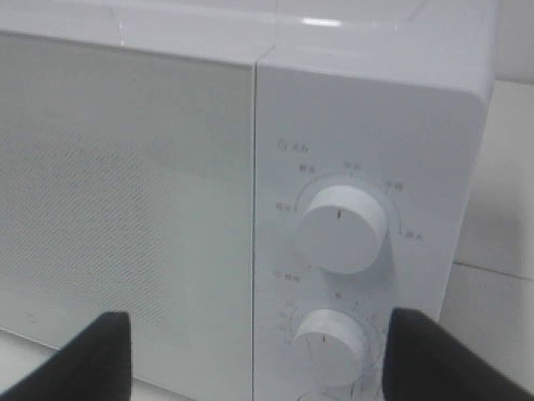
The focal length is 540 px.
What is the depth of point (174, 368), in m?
0.359
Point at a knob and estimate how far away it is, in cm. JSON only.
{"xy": [342, 228], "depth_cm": 23.3}
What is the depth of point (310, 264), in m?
0.271
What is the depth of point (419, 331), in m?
0.104
